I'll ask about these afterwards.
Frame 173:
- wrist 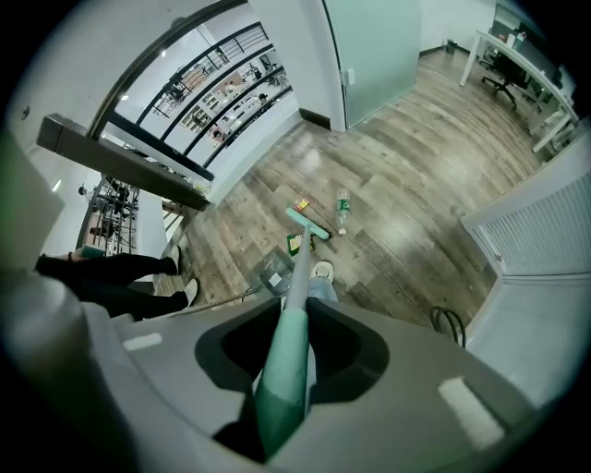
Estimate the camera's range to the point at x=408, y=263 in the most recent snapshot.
59.0 cm.
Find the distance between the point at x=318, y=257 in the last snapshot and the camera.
74.9 cm.
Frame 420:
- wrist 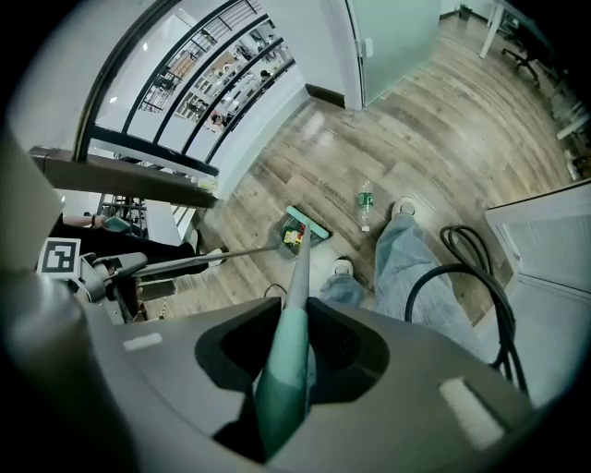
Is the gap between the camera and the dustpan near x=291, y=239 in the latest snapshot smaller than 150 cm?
Yep.
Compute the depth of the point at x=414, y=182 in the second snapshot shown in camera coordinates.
55.8 cm.
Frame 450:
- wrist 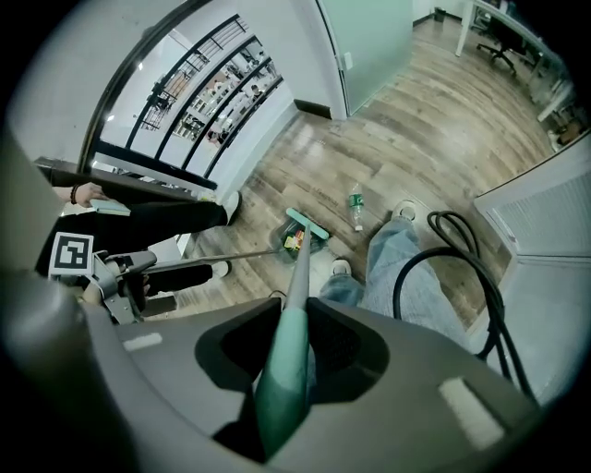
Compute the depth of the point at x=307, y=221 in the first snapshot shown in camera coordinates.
65.7 cm.
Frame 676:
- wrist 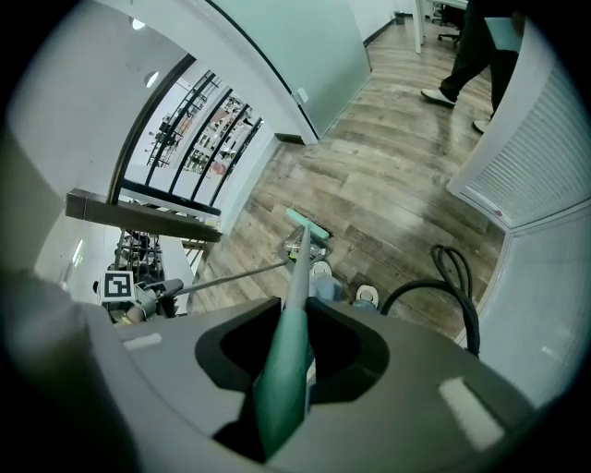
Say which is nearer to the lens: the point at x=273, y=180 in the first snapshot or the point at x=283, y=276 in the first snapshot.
The point at x=283, y=276 in the first snapshot.
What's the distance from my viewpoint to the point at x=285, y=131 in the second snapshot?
85.1 cm.
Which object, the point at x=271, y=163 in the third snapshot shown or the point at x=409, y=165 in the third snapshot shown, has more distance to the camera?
The point at x=271, y=163 in the third snapshot shown.
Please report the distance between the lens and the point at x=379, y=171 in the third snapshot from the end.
63.0 cm.
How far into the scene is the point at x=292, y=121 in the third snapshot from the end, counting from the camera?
83.3 cm.
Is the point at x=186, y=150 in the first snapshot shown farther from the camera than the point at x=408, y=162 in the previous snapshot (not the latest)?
Yep.
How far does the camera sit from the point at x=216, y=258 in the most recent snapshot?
137.0 cm.
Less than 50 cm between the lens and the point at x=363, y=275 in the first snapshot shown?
Nope.
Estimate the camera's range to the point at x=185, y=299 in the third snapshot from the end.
138.4 cm.
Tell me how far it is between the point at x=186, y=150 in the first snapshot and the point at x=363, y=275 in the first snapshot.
135.2 cm.
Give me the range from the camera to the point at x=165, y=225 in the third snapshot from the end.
206.7 cm.
